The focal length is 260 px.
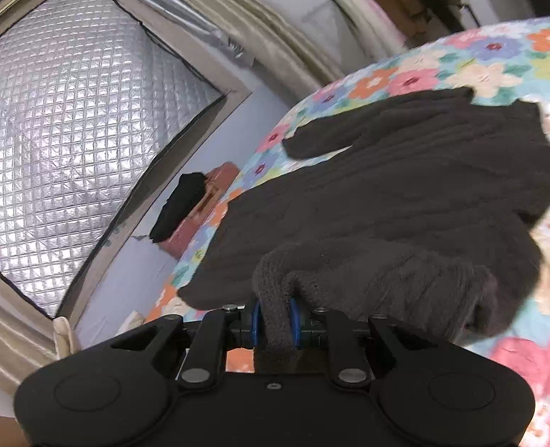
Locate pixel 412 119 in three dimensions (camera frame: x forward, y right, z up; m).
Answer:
(0.369, 0.223, 0.172)

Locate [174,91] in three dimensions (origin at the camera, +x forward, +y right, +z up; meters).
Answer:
(1.124, -0.485, 0.654)

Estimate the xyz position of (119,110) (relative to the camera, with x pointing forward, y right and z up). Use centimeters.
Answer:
(98.3, -70.1, 52.6)

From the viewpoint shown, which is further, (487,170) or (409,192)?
(409,192)

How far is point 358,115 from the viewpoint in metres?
0.52

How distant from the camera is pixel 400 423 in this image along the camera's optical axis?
3.6cm

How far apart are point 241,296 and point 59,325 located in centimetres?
54.2

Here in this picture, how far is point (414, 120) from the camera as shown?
367 millimetres

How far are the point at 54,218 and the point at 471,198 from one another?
133.2 centimetres

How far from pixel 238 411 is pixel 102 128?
4.187 feet

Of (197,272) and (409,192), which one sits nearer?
(409,192)

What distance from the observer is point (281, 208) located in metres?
0.53

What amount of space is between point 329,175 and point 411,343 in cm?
42.1

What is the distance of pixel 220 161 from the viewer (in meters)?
1.32

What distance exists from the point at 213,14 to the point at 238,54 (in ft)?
0.95

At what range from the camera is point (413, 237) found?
26.2 cm

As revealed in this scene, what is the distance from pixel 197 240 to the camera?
82.6cm

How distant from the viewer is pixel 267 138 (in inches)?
40.22

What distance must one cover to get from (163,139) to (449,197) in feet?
3.62

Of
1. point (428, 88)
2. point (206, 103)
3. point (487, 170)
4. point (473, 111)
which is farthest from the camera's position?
point (206, 103)

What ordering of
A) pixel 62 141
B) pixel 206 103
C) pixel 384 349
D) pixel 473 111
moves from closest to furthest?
pixel 384 349
pixel 473 111
pixel 62 141
pixel 206 103

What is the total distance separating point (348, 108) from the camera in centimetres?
66.0

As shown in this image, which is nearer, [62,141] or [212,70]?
[62,141]
